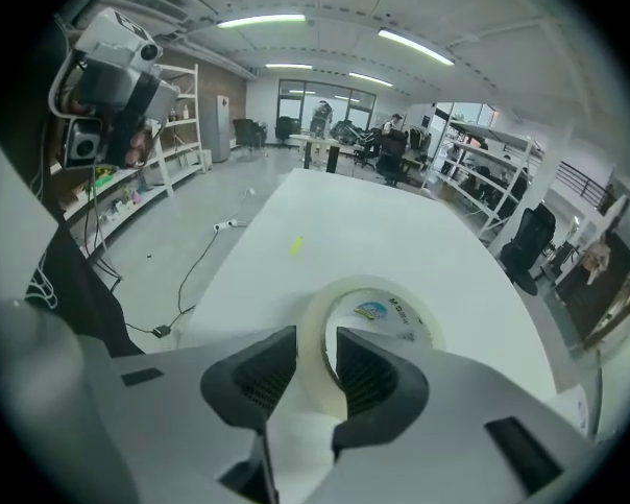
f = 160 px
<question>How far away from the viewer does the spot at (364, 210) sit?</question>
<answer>336 mm.</answer>
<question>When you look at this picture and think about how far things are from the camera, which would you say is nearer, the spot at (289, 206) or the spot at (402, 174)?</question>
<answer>The spot at (289, 206).</answer>
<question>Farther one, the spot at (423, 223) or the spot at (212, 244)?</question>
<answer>The spot at (212, 244).</answer>
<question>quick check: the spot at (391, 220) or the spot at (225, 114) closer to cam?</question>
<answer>The spot at (391, 220).</answer>
